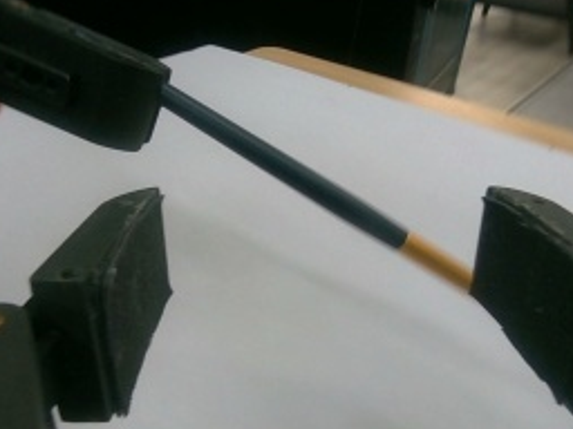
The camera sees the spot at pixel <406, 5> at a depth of 139 centimetres.
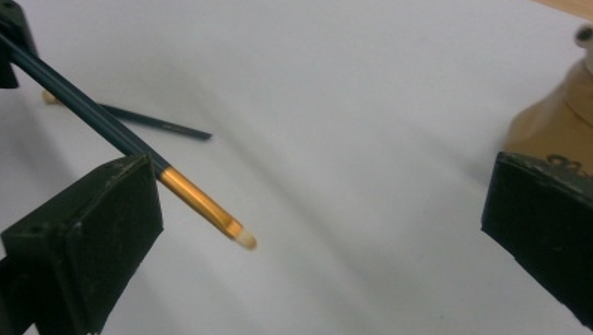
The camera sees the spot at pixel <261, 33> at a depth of 31 centimetres.
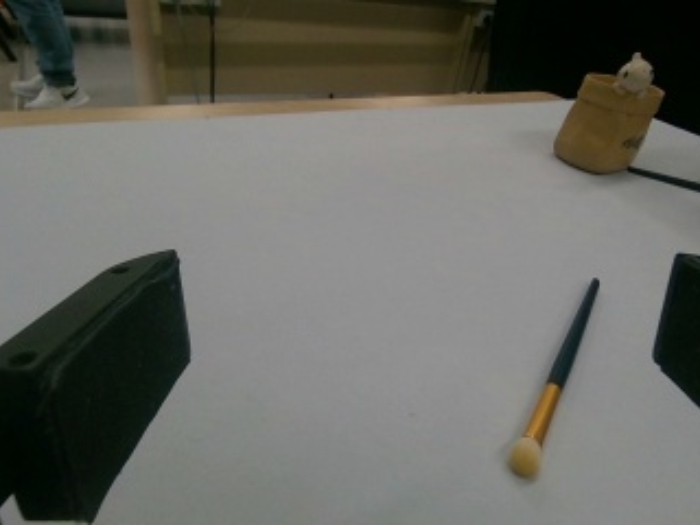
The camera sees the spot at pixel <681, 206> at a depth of 40 centimetres.
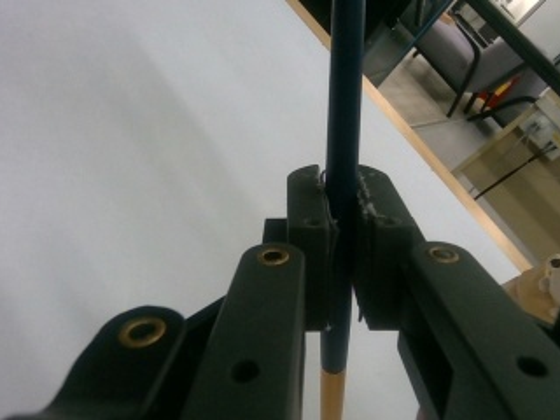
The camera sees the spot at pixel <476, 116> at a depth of 350 centimetres.
